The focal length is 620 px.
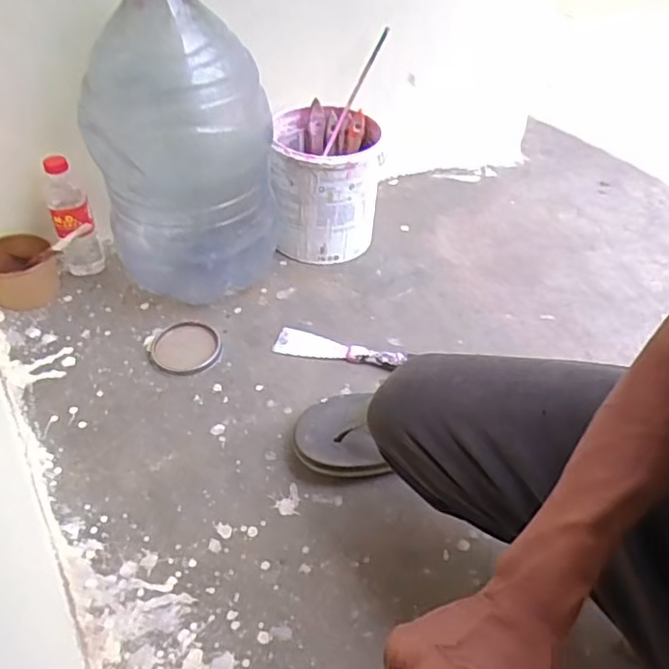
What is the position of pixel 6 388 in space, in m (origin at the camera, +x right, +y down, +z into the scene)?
(-0.422, 0.070, 0.794)

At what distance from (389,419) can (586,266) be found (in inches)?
24.82

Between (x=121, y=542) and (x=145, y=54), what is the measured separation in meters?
0.539

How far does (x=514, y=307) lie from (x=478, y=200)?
0.929 ft

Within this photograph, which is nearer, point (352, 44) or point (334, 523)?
point (334, 523)

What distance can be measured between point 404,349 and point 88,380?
426 mm

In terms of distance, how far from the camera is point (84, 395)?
2.613 feet

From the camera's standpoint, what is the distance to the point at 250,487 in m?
0.717

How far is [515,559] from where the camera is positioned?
0.361 m

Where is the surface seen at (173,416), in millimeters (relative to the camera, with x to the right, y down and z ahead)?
(-204, 104, 778)

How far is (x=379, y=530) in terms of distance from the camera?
68.2 cm

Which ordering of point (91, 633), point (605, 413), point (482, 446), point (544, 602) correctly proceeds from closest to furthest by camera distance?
point (544, 602) < point (605, 413) < point (482, 446) < point (91, 633)

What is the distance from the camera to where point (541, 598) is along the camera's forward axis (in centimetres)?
33.6

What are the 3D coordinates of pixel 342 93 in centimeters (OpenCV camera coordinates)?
(1.5, -42.9, 109.6)

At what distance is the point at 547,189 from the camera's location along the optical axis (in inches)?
46.54

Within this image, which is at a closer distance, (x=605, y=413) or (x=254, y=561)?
(x=605, y=413)

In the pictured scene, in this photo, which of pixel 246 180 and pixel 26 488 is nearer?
pixel 26 488

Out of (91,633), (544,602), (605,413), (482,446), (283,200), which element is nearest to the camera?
(544,602)

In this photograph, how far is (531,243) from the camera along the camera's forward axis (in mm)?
1071

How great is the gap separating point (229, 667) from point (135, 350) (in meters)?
0.436

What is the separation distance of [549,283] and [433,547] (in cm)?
50.7

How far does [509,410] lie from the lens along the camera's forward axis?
1.648ft

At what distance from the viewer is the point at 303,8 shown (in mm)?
940
